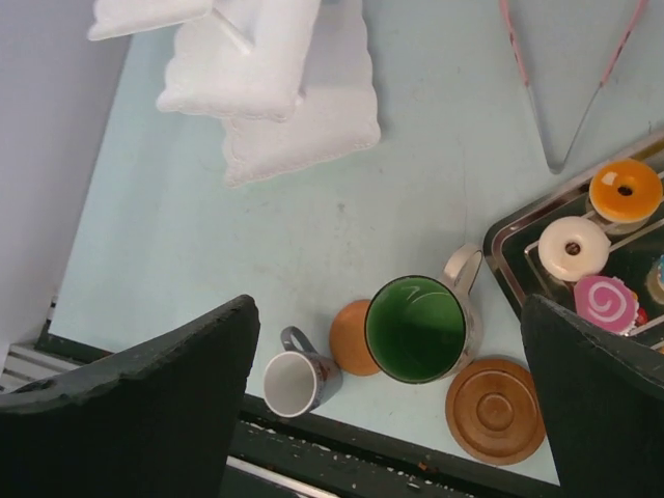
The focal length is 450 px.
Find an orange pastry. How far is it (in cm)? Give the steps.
Pixel: (626, 184)
Edges: (602, 216), (650, 168)
Apparent span = √((650 - 602)² + (216 - 168)²) = 68 px
Real span ≈ 6.8 cm
Depth = focal length · real span / apparent span = 450 · 6.8 / 68 = 45.0 cm
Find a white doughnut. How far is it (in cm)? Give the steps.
Pixel: (571, 230)
Edges: (574, 217), (574, 281)
Apparent span = 281 - 217 = 64 px
Real span ≈ 6.8 cm
Depth = focal length · real span / apparent span = 450 · 6.8 / 64 = 47.8 cm
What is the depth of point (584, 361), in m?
0.10
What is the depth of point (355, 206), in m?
0.59
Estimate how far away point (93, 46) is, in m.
0.82
